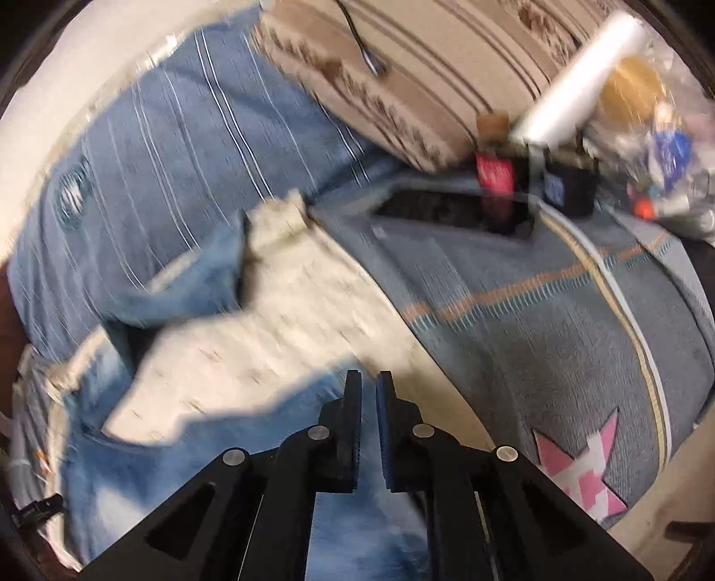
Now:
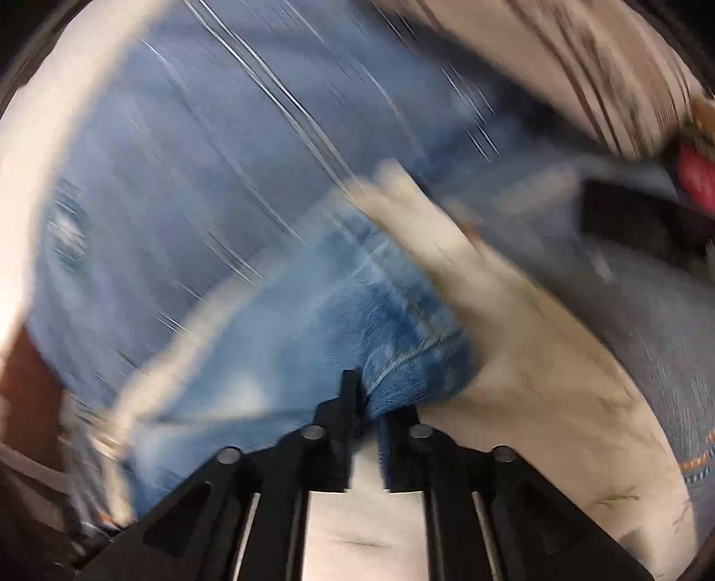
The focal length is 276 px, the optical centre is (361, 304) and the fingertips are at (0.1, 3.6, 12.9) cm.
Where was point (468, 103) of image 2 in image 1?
[348, 150]
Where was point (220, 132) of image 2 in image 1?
[195, 149]
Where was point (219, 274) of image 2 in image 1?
[179, 249]
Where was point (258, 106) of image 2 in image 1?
[222, 138]
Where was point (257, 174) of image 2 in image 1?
[213, 182]
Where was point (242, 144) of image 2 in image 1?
[208, 161]
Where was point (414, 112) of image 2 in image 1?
[312, 156]
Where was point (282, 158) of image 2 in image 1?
[230, 175]
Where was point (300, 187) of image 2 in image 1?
[236, 195]
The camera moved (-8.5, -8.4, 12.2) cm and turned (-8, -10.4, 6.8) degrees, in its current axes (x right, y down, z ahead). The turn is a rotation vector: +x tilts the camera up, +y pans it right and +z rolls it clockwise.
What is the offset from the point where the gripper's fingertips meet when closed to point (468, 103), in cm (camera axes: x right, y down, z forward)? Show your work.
In image 1: (348, 150)
Lens distortion: too large to triangulate
Depth by eye ≈ 19.9 cm
Right of the camera ≈ 10.4 cm
Down from the camera ≈ -19.4 cm
Offset = (right, down, depth) − fingertips = (10.4, -19.4, 19.9) − (0.1, 3.6, 12.9) = (10.3, -23.0, 7.0) cm
Between the fingers? no
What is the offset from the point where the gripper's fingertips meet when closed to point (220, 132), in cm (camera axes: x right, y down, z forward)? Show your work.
In image 1: (195, 149)
Lens distortion: too large to triangulate
Depth by eye ≈ 21.1 cm
Right of the camera ≈ -14.3 cm
Down from the camera ≈ -17.4 cm
Offset = (right, down, depth) − fingertips = (-14.3, -17.4, 21.1) − (0.1, 3.6, 12.9) = (-14.4, -21.0, 8.2) cm
Between the fingers? no
